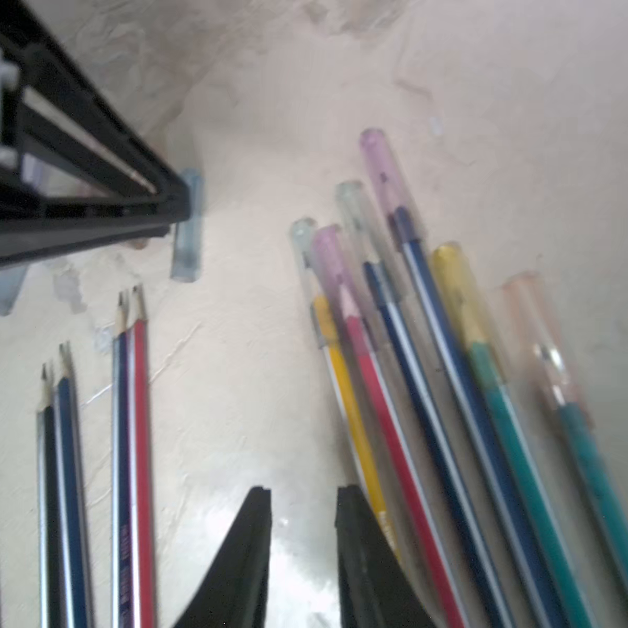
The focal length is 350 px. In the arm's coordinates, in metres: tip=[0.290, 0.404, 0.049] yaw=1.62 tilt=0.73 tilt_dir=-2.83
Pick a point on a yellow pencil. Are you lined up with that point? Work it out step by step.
Yellow pencil: at (304, 225)
Spot straight below the gripper: (327, 486)
Error right in the image ≈ -0.008 m
Error up in the image ≈ 0.091 m
Image right, in the arm's axes = (cos(yaw), sin(yaw)) = (cos(1.62), sin(1.62)) = (-0.049, 0.999)
Image up, in the arm's axes = (-sin(yaw), cos(yaw)) = (-0.999, -0.049)
Move = error right × image right + error up × image up = -0.008 × (-0.049, 0.999) + 0.091 × (-0.999, -0.049) = (-0.091, -0.012) m
Goal = tip + move = (0.290, 0.404) + (-0.091, -0.012) = (0.199, 0.392) m
Length of the move = √((-0.091)² + (-0.012)²) = 0.092 m
Lined up (within 0.02 m)? 0.092 ≥ 0.02, so no
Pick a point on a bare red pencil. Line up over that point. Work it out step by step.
Bare red pencil: at (140, 456)
Spot straight below the gripper: (327, 486)
Error right in the image ≈ -0.076 m
Error up in the image ≈ 0.007 m
Image right, in the arm's axes = (cos(yaw), sin(yaw)) = (cos(1.62), sin(1.62)) = (-0.049, 0.999)
Image up, in the arm's axes = (-sin(yaw), cos(yaw)) = (-0.999, -0.049)
Move = error right × image right + error up × image up = -0.076 × (-0.049, 0.999) + 0.007 × (-0.999, -0.049) = (-0.003, -0.076) m
Goal = tip + move = (0.290, 0.404) + (-0.003, -0.076) = (0.287, 0.328) m
Length of the move = √((-0.003)² + (-0.076)²) = 0.076 m
Lined up before moving (within 0.02 m)? 0.076 ≥ 0.02, so no
